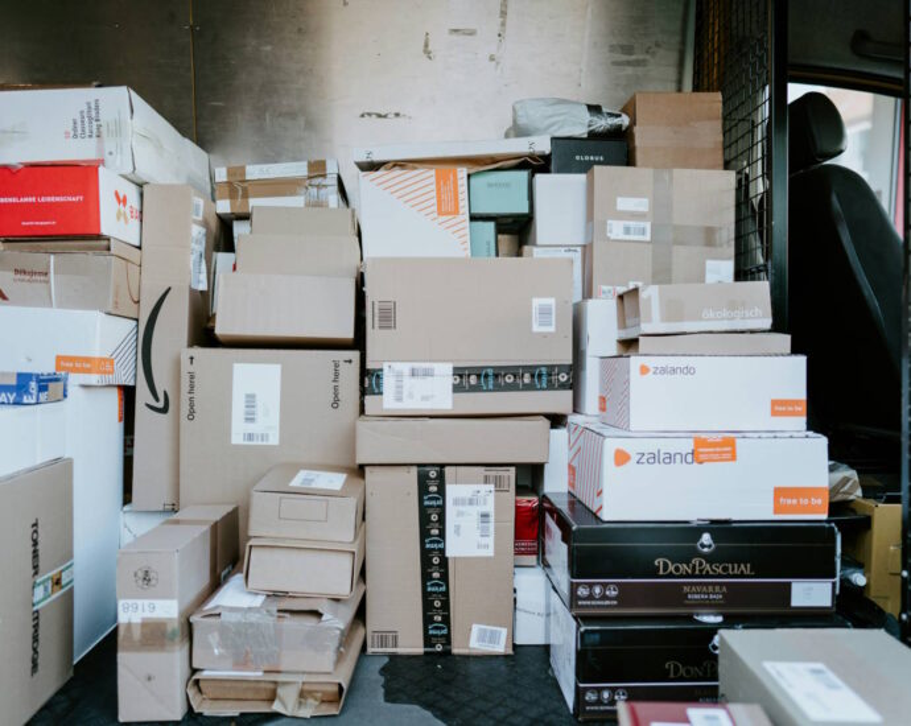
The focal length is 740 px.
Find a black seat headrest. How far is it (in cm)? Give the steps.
Pixel: (813, 132)
Opposite edges: (808, 168), (819, 94)
Size in pixels = √((819 − 808)² + (168 − 94)²) = 75 px
True size ≈ 16.2 cm
Distance = focal length × true size / size in pixels = 740 × 16.2 / 75 = 159.8 cm
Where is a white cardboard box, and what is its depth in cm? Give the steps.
Pixel: (699, 475)
Opposite edges: (569, 470), (828, 478)
Size in pixels = √((828 − 569)² + (478 − 470)²) = 259 px
True size ≈ 42.2 cm
Distance = focal length × true size / size in pixels = 740 × 42.2 / 259 = 120.6 cm
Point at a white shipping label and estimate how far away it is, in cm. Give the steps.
Pixel: (256, 404)
Opposite edges: (255, 445), (258, 363)
Size in pixels = √((258 − 255)² + (445 − 363)²) = 82 px
True size ≈ 15.7 cm
Distance = focal length × true size / size in pixels = 740 × 15.7 / 82 = 141.7 cm
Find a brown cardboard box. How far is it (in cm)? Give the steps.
Pixel: (168, 331)
Opposite edges: (152, 508), (181, 186)
Size in pixels = √((181 − 152)² + (508 − 186)²) = 323 px
True size ≈ 66.5 cm
Distance = focal length × true size / size in pixels = 740 × 66.5 / 323 = 152.4 cm
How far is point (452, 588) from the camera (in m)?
1.36
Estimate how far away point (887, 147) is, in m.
2.21
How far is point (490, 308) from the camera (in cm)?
138.3
